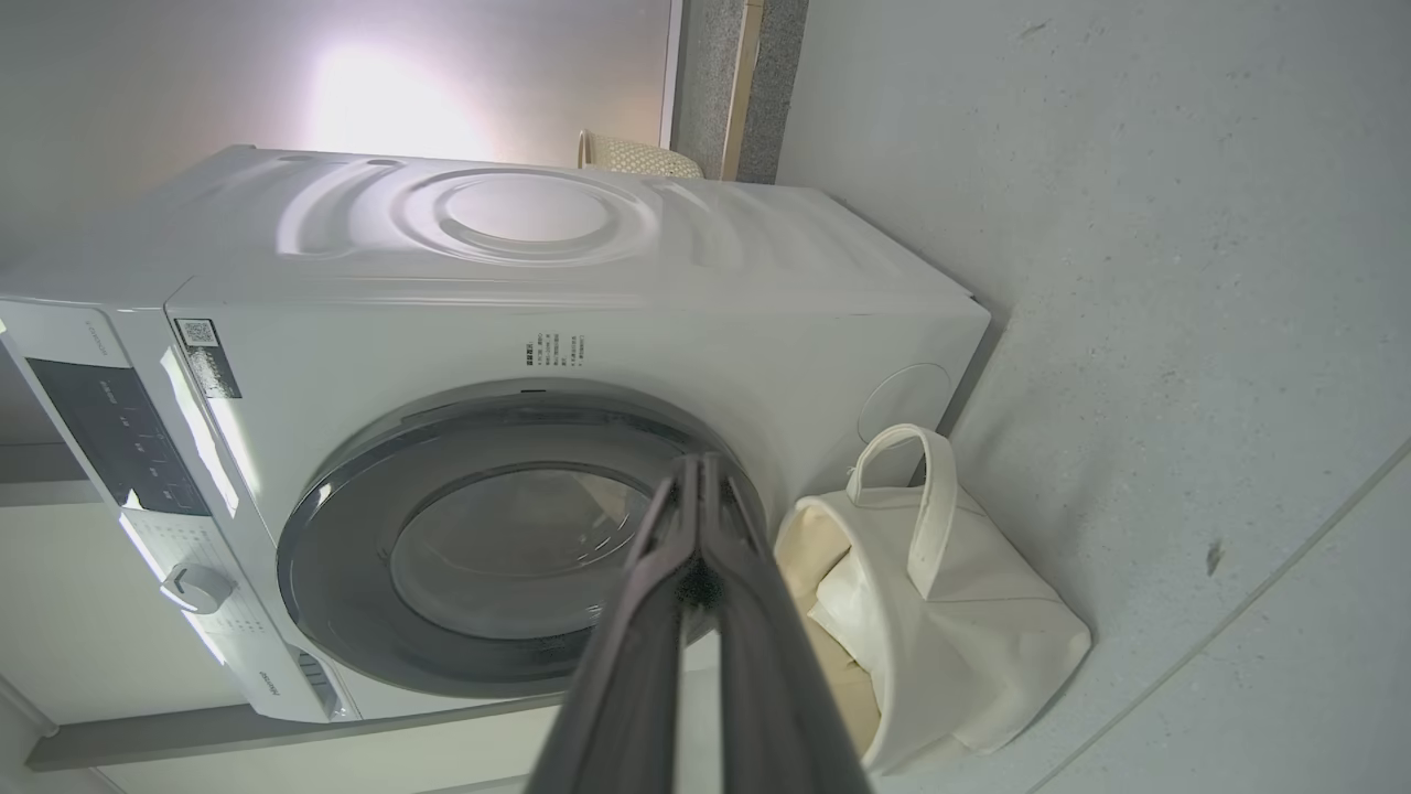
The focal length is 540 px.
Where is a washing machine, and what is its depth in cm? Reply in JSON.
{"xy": [384, 362], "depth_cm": 40.4}
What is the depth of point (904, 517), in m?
0.51
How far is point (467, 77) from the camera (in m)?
1.13
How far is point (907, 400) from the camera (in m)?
0.58
